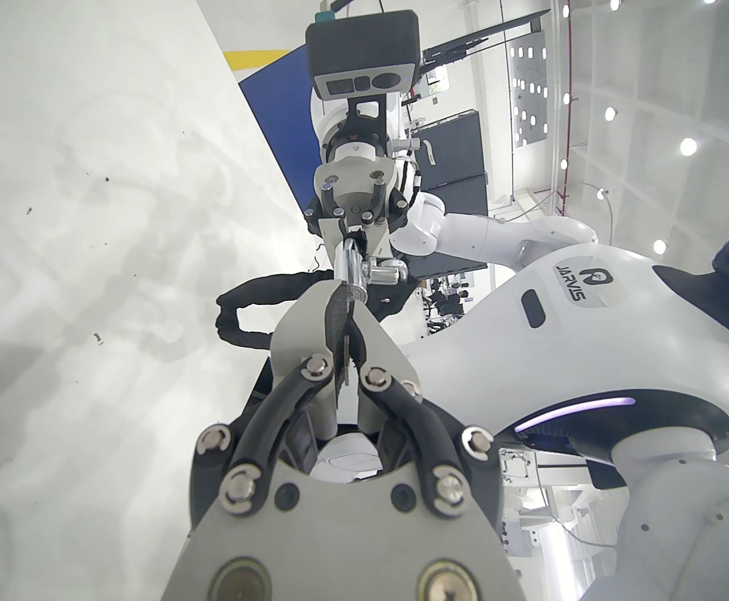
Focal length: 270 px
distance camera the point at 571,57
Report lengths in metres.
roughly 4.372 metres
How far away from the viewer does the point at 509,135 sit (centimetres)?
roughly 524.6 centimetres
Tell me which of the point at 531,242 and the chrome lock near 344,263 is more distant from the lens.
the point at 531,242
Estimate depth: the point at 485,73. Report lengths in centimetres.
roughly 473.4 centimetres
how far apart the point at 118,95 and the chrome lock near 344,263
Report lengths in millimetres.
roughly 372 millimetres
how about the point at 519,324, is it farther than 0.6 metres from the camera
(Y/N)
N
